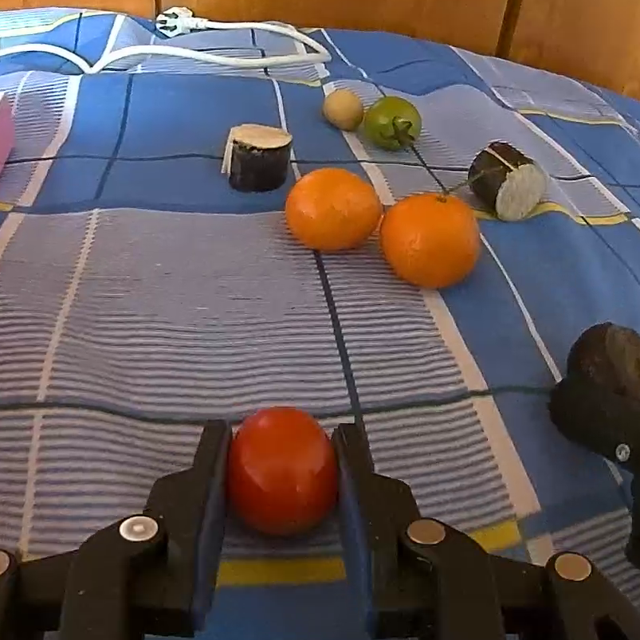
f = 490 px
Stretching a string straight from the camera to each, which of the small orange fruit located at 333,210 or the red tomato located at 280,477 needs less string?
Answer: The red tomato
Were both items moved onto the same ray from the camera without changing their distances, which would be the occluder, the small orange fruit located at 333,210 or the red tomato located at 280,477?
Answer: The red tomato
